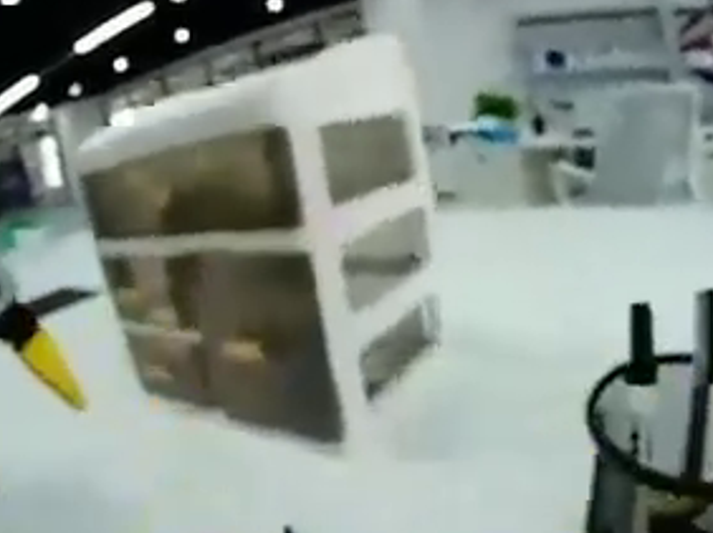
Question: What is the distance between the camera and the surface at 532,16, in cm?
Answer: 456.8 centimeters

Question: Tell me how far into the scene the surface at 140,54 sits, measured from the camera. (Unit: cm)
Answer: 546.8 centimeters

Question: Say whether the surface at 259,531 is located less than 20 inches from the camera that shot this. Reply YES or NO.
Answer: YES

